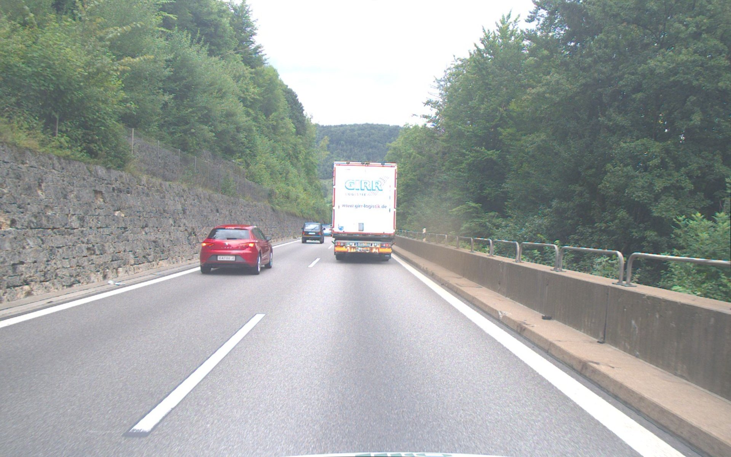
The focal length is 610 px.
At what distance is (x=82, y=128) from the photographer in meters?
16.0

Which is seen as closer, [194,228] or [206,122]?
[194,228]

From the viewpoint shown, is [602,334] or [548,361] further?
[602,334]

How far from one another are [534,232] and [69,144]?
1981 centimetres

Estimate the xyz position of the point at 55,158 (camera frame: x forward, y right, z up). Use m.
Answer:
(14.02, -7.21, 1.45)

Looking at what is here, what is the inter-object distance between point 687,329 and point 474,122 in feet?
157

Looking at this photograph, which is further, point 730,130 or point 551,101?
point 551,101

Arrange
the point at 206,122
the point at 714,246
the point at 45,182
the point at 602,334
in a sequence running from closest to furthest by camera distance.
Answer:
the point at 602,334 → the point at 45,182 → the point at 714,246 → the point at 206,122

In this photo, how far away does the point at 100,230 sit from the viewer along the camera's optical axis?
50.7ft

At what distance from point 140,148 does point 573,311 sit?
1815cm

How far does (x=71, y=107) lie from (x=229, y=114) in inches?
916

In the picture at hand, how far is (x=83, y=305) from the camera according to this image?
11.0 metres

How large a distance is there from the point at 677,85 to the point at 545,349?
14.8 m

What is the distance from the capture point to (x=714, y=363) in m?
5.46

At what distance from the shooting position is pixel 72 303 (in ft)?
37.1

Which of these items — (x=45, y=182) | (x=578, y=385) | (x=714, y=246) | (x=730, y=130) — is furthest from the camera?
(x=730, y=130)

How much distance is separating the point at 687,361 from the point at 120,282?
516 inches

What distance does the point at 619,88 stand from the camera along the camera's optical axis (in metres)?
22.6

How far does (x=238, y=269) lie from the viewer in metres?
17.1

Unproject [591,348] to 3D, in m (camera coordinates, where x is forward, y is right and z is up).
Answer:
(7.33, 2.63, -1.41)

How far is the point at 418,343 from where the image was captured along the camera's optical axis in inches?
322

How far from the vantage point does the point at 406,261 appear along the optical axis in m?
26.9

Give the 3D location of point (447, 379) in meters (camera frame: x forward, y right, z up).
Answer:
(6.22, 0.77, -1.49)
